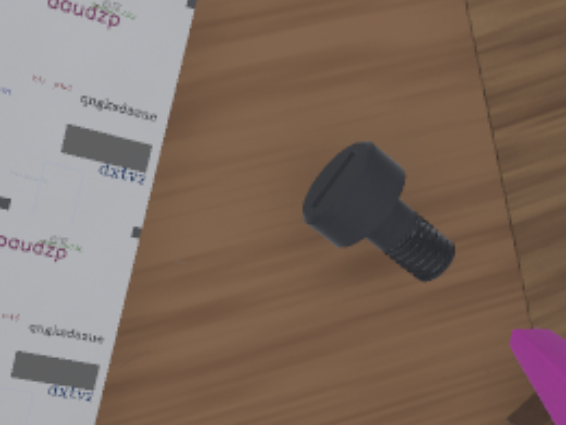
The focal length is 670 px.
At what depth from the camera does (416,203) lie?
228mm

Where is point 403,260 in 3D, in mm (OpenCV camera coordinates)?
(36, 15, 209)

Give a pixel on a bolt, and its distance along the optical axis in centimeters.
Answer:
(366, 205), 19.0 centimeters

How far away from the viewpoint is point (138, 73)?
0.185 meters

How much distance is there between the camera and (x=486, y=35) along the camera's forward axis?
8.90 inches

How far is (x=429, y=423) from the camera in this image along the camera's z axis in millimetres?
241

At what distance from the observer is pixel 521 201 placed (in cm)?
23.8

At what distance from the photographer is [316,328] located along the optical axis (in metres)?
0.223

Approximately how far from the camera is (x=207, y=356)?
0.213 metres

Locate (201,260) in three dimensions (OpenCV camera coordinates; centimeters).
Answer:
(-2.6, 1.5, 20.9)

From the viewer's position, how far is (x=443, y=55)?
22.4cm
